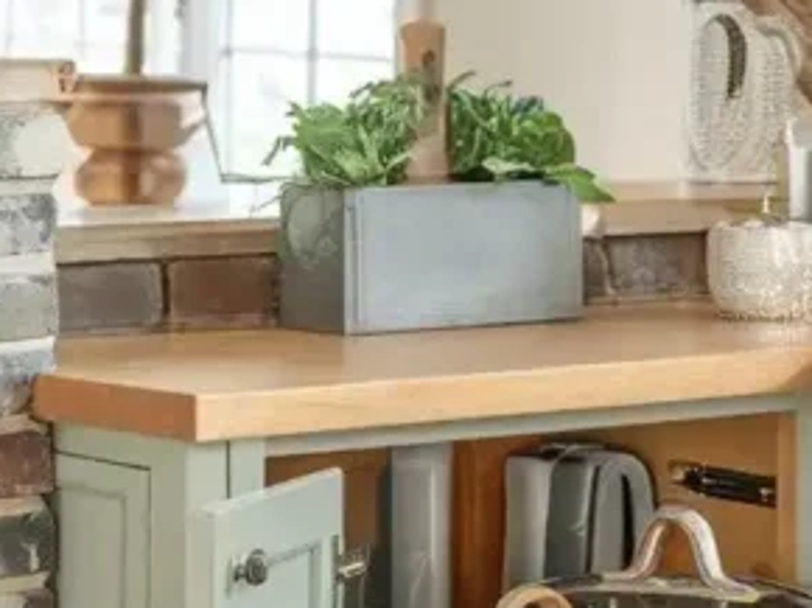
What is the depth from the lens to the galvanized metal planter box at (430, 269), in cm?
322.3
